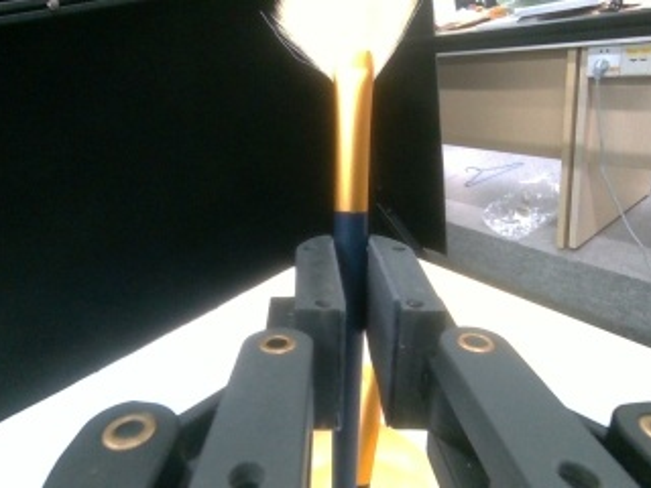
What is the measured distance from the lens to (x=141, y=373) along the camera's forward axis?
0.380 metres

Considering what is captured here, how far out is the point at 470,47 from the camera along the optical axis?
1025 millimetres

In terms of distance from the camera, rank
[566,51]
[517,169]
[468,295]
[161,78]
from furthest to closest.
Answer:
[517,169], [566,51], [161,78], [468,295]

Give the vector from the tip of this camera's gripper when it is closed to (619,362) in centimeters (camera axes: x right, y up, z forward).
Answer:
(20.8, -8.0, 21.4)

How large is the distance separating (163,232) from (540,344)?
1.652 ft

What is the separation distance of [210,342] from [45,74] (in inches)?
15.18

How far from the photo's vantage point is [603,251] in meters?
1.504

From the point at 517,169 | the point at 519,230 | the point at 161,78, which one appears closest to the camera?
the point at 161,78

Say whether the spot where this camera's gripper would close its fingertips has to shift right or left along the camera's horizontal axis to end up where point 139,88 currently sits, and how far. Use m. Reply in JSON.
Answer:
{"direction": "left", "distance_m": 0.249}

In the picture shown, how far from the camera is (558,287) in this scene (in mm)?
1434

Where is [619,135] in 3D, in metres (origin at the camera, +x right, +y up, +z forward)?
(0.827, 0.307, 1.269)

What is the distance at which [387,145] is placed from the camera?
4.160 feet

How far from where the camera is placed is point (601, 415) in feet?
0.962

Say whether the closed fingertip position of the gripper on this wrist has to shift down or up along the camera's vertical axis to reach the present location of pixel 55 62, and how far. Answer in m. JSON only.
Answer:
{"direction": "up", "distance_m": 0.224}

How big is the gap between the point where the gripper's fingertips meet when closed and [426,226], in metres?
1.380

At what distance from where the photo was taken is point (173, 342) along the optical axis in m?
0.411

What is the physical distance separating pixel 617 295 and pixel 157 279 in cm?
131.2

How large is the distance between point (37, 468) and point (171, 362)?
0.120 meters

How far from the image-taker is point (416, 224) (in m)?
1.426

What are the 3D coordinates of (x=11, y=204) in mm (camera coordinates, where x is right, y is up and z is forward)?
(-386, 49, 525)

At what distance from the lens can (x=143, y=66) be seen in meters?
0.565

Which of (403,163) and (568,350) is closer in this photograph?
(568,350)

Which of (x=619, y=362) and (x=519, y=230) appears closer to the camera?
(x=619, y=362)

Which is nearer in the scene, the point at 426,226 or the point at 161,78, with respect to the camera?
the point at 161,78

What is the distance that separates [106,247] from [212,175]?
18.0cm

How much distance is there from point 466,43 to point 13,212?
3.181ft

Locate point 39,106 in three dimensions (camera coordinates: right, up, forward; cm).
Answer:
(-34.3, 16.5, 51.5)
